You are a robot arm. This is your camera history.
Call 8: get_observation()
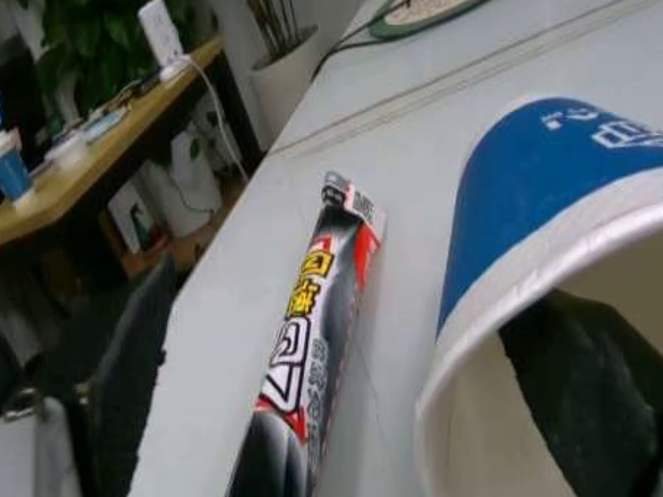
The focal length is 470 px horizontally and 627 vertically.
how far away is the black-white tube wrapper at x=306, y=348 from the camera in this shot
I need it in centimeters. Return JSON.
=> {"estimate_cm": 18.4}
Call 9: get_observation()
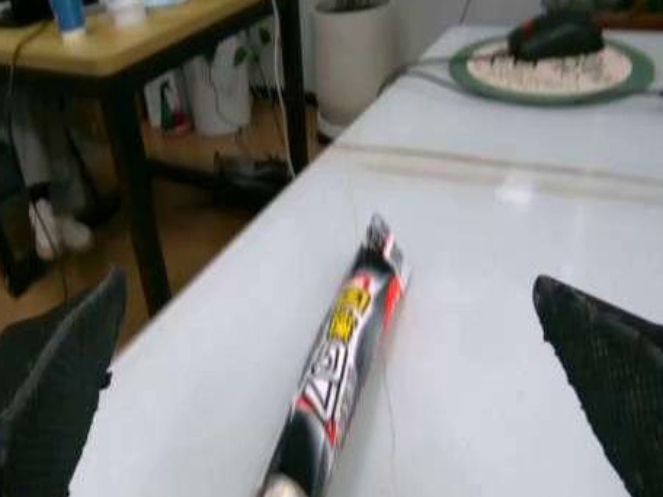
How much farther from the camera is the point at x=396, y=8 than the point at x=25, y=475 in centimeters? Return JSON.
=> {"estimate_cm": 236.3}
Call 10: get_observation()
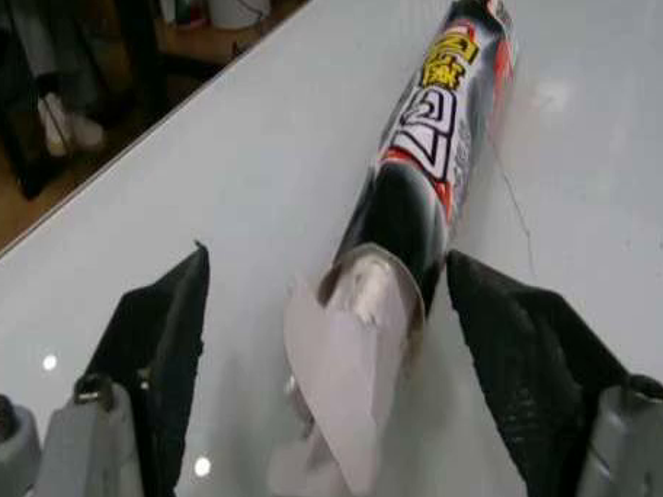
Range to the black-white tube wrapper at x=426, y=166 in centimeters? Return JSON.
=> {"estimate_cm": 13.1}
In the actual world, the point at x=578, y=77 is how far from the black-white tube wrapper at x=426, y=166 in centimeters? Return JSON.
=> {"estimate_cm": 12.8}
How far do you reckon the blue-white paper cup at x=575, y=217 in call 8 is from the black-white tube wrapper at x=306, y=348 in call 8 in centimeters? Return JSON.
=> {"estimate_cm": 10.9}
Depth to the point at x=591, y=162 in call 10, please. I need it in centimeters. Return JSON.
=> {"estimate_cm": 18.2}
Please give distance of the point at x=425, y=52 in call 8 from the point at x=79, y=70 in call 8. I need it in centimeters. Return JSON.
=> {"estimate_cm": 228.9}
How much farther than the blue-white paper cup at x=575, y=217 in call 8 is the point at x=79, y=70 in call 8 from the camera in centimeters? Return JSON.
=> {"estimate_cm": 213.7}
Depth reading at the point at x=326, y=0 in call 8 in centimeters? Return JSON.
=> {"estimate_cm": 238.4}
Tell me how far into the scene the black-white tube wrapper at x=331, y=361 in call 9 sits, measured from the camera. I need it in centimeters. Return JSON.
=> {"estimate_cm": 22.7}
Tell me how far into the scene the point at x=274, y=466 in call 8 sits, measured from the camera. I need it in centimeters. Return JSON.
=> {"estimate_cm": 14.6}
